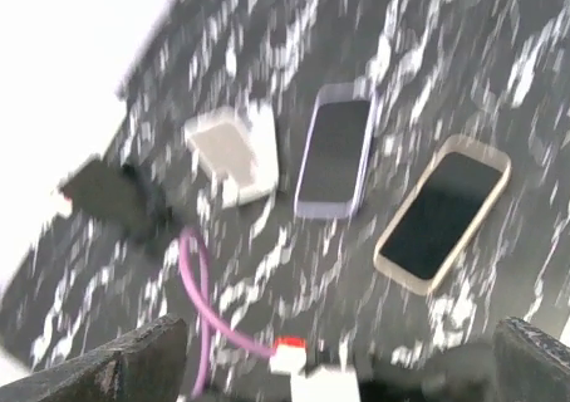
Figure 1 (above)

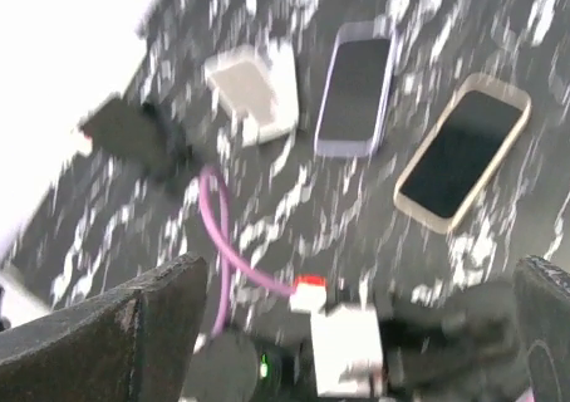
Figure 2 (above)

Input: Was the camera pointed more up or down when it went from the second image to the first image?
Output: up
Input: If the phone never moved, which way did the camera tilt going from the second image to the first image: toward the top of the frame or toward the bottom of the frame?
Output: toward the top of the frame
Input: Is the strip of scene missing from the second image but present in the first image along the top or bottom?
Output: top
